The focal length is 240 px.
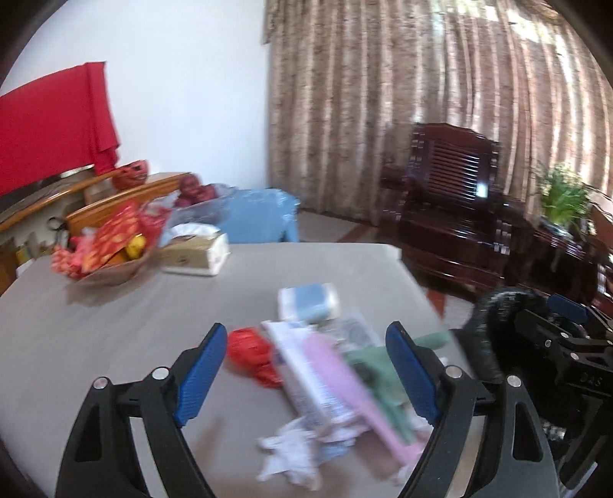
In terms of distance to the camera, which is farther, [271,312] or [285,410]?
[271,312]

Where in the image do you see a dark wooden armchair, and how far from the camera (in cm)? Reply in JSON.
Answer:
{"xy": [448, 202], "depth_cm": 142.7}

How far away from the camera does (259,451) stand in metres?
0.16

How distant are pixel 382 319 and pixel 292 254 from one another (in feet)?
0.77

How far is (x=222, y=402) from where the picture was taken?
0.670 feet

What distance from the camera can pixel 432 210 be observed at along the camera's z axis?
1415 millimetres

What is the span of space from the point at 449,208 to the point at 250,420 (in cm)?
173.1

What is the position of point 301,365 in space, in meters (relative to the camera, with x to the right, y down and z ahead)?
(-0.005, 0.094, 0.198)

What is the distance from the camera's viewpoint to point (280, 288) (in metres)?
0.39

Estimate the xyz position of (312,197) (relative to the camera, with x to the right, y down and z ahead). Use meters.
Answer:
(0.052, -0.624, 2.281)

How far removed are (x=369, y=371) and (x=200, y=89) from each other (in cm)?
216.2

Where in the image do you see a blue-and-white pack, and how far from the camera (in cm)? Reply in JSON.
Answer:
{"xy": [308, 302], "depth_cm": 29.9}

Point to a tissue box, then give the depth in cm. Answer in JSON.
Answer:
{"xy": [195, 251], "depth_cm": 38.7}

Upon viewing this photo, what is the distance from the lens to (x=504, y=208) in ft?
2.69

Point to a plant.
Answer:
(563, 195)

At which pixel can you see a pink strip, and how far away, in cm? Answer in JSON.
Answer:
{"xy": [326, 379], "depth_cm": 19.7}

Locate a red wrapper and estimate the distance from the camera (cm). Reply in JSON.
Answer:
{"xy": [251, 352], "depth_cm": 22.3}

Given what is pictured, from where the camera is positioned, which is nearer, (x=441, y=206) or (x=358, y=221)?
(x=441, y=206)

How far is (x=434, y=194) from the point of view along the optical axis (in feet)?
4.84

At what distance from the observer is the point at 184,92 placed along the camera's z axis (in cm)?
130.6

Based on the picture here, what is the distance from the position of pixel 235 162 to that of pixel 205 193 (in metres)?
1.68

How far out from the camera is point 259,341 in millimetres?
232

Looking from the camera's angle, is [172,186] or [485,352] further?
[172,186]
